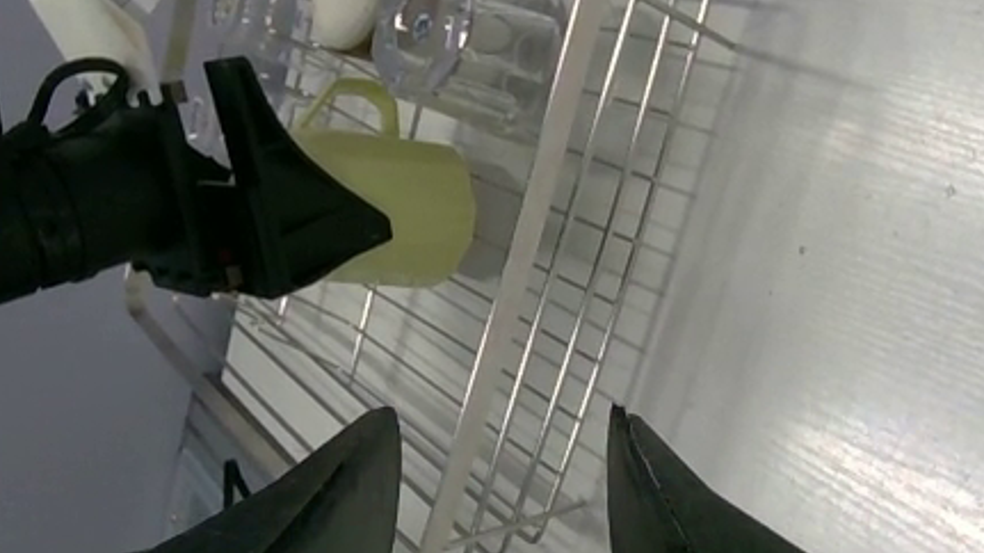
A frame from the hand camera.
### Relative to the gripper in the camera image, which side does the pale yellow-green mug occupy, right or left?
left

### Would packing the pale yellow-green mug away shrink the tally of items left of the gripper in the camera's view?
yes

